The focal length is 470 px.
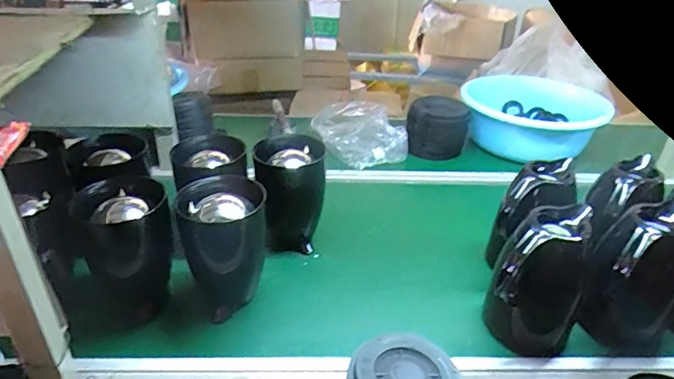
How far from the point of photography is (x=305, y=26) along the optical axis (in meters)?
1.80

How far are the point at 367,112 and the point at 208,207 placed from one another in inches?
27.95

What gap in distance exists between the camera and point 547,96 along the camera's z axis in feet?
4.72

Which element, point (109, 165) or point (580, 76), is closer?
point (109, 165)

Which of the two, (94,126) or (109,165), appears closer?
(109,165)

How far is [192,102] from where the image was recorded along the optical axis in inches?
43.91

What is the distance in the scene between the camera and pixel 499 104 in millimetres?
1422

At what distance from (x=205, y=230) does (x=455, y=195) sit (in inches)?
23.63

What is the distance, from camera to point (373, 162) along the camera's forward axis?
1.17 m

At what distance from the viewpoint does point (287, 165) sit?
835mm

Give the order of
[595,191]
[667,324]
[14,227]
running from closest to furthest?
1. [14,227]
2. [667,324]
3. [595,191]

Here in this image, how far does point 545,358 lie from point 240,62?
4.778 feet

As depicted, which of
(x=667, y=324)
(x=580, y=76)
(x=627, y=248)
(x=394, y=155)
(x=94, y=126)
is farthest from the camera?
(x=580, y=76)

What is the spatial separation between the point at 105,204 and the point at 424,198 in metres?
0.65

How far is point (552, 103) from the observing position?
4.773 feet

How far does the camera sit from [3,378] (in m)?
0.61

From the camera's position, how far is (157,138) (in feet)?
3.40

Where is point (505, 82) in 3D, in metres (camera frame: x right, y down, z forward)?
(0.500, -0.317, 1.401)

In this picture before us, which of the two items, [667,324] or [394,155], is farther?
[394,155]

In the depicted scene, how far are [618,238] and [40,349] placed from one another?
2.631 feet

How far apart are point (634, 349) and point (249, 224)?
1.999ft

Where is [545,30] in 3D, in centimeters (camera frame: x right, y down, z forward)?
(82.2, -63.0, 186.6)

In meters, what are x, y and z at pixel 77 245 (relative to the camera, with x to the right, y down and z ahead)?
(-0.397, 0.085, 0.717)
